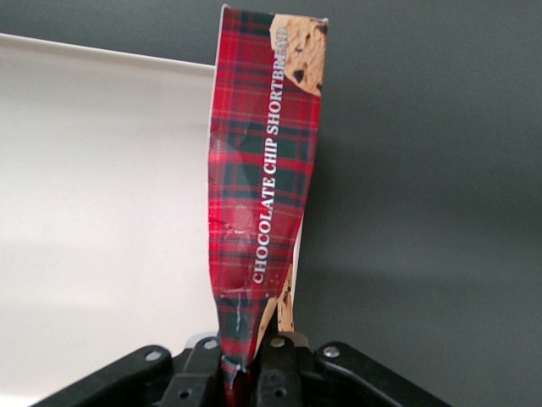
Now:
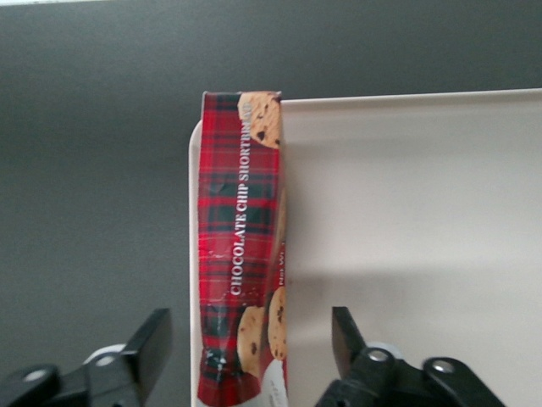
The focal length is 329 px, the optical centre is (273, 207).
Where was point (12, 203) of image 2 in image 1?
out of view
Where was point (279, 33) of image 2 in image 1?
out of view
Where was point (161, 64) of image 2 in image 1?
out of view
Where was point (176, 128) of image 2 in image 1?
out of view
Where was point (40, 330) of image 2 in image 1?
out of view
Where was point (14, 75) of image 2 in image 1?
out of view
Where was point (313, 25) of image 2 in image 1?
out of view
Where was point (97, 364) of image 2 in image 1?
on the gripper
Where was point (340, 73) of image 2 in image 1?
out of view
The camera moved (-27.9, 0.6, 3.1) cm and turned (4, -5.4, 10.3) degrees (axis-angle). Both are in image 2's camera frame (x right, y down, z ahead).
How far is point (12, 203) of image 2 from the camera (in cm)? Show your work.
In image 1: out of view, so can't triangulate
Depth by eye ≈ 25.0 cm
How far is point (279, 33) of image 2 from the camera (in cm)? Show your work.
In image 1: out of view, so can't triangulate
Depth by eye ≈ 26.2 cm
